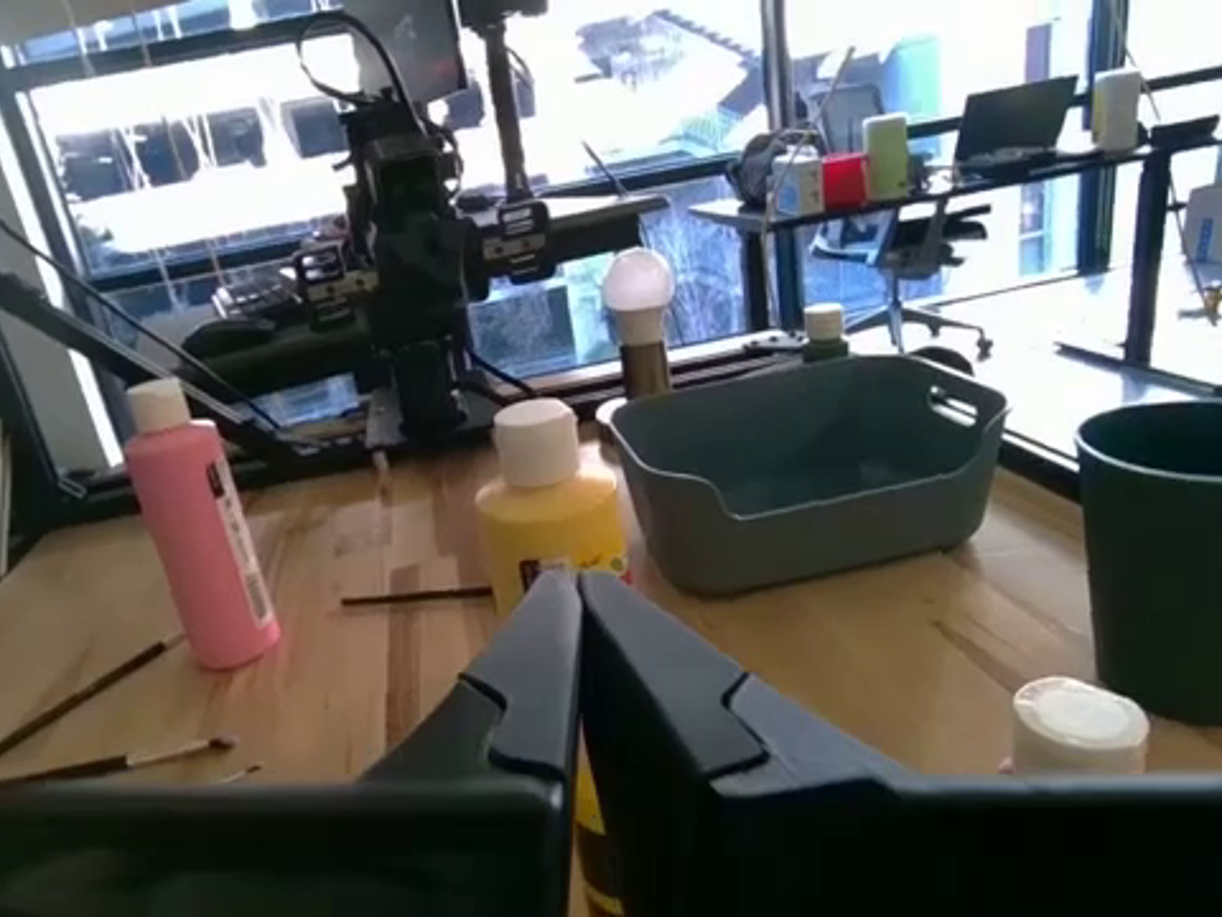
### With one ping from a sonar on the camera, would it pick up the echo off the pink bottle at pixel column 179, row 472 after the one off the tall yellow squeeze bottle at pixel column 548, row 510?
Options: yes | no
yes

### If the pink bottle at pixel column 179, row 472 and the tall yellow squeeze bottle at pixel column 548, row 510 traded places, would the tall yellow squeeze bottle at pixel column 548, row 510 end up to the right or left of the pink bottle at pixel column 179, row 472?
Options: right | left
left

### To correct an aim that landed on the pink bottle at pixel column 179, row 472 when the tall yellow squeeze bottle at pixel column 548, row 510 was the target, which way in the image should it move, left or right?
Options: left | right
right

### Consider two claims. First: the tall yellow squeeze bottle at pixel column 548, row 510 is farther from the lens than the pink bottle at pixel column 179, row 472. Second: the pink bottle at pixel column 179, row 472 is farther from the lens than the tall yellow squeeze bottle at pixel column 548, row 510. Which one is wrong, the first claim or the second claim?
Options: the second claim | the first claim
the first claim

